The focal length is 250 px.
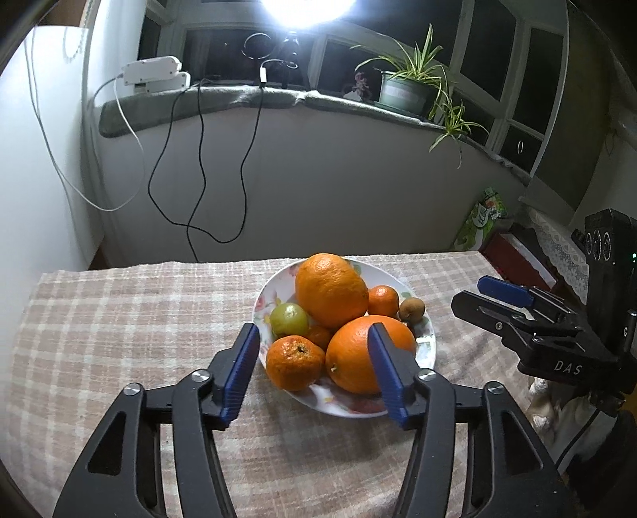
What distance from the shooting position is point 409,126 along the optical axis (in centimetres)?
51.1

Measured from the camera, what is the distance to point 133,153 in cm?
35.8

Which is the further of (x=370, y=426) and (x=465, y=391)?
(x=370, y=426)

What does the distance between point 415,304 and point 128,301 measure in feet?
1.011

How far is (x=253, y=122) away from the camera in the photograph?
41.2 cm

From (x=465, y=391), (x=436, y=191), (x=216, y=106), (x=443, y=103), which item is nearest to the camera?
(x=465, y=391)

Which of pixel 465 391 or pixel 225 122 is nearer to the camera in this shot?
pixel 465 391

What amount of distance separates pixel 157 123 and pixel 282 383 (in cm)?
48.6

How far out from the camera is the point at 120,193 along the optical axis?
1.320 feet

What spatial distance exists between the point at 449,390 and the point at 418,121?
0.642 metres

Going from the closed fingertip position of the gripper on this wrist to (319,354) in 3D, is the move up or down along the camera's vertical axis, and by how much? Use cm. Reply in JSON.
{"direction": "down", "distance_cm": 2.7}

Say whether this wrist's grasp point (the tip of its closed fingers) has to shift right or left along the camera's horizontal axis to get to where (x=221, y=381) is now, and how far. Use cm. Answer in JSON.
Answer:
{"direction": "left", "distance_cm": 3.3}

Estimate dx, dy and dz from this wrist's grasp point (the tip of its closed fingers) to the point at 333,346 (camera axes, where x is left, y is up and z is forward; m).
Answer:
(-0.015, -0.026, 0.045)

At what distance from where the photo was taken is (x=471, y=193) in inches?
28.72

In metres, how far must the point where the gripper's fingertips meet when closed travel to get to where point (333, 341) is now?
0.056

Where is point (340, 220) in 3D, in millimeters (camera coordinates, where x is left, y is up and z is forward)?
(-71, 121, 656)

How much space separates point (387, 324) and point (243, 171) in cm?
44.0

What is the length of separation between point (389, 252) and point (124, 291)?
762 mm

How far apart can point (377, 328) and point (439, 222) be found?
2.659 feet

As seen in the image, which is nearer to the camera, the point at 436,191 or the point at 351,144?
the point at 351,144

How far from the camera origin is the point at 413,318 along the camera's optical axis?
0.752 feet

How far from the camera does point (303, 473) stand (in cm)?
13.7

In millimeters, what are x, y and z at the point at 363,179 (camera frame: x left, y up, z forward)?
(-124, 216, 586)

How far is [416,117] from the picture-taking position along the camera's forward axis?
519mm

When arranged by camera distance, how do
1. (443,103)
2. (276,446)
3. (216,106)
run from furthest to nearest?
(443,103), (216,106), (276,446)

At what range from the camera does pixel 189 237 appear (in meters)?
0.529

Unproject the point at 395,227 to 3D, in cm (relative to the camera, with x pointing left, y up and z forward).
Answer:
(-25.7, 11.9, 73.6)
